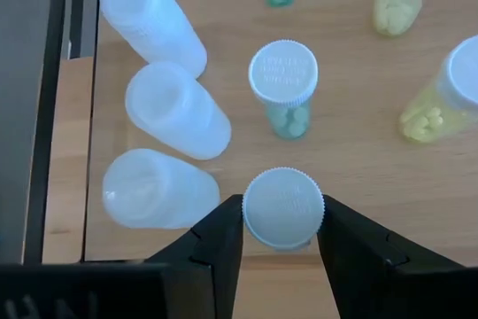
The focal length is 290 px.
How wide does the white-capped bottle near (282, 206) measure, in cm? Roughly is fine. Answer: 3 cm
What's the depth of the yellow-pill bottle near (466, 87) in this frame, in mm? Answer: 96 mm
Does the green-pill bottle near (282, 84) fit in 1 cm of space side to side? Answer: no
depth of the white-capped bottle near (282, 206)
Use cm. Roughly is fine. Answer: 9 cm
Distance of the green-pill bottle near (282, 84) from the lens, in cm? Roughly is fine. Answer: 11 cm
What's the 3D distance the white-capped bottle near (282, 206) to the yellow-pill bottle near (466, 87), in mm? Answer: 75 mm
